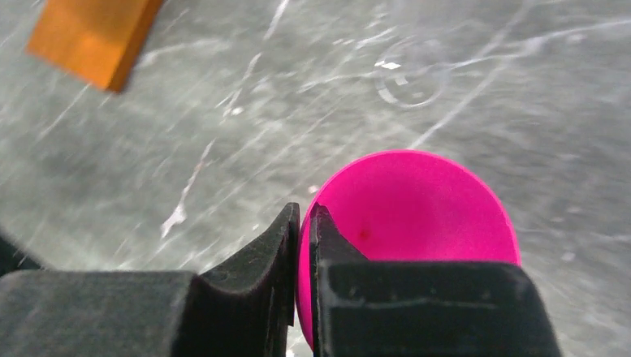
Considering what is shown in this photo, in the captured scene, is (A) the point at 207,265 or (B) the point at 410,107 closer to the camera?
(B) the point at 410,107

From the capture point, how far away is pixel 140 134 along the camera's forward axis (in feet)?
1.24

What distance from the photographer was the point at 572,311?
28.9cm

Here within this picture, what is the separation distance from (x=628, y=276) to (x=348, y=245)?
0.31 metres

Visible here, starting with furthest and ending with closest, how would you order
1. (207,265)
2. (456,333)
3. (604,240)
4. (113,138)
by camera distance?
(113,138) > (207,265) > (604,240) > (456,333)

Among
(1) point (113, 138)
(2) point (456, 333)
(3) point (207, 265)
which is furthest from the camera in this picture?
(1) point (113, 138)

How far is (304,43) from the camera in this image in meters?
0.35

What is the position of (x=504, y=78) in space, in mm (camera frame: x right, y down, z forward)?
(168, -89, 307)

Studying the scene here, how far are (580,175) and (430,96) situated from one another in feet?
0.46

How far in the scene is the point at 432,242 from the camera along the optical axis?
16.1 cm

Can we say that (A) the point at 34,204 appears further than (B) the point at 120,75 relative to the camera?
Yes

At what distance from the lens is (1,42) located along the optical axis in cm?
42.3

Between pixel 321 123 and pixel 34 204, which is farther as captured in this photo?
pixel 34 204

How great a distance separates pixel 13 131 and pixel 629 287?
2.101ft

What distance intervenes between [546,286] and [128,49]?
1.507ft

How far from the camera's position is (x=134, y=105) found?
38.2cm

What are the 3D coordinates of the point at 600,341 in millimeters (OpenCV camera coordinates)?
(232, 133, 284)

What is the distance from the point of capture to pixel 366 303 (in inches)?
1.27

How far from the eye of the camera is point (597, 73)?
29.2 cm

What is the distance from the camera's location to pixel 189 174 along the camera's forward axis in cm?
36.5

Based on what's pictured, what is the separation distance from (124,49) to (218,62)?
0.10m

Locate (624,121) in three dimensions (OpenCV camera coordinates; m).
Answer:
(0.259, -0.048, 0.287)

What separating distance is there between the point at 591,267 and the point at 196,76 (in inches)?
15.94
